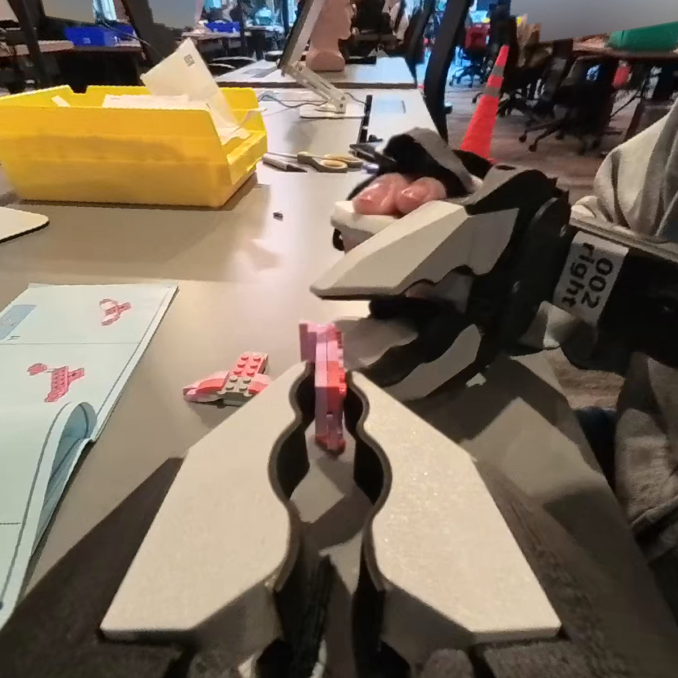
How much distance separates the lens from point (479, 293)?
0.735 ft

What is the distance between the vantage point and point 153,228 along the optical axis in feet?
1.742

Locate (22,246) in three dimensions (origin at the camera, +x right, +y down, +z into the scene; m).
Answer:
(-0.319, -0.087, 0.482)

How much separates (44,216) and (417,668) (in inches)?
24.71

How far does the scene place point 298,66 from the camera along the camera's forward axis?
1342mm

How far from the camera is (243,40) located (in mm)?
5005

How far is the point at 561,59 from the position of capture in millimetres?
4444

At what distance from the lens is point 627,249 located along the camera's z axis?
0.220 meters

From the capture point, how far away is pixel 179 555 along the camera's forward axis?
0.227 feet

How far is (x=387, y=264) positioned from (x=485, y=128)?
3908 millimetres

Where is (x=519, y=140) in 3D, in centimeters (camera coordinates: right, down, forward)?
(168.3, -178.2, 470.7)

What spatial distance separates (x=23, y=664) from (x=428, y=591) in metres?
0.056

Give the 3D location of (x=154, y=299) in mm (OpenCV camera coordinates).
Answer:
(-151, -28, 383)

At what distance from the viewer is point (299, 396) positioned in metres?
0.119

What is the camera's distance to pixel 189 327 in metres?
0.348
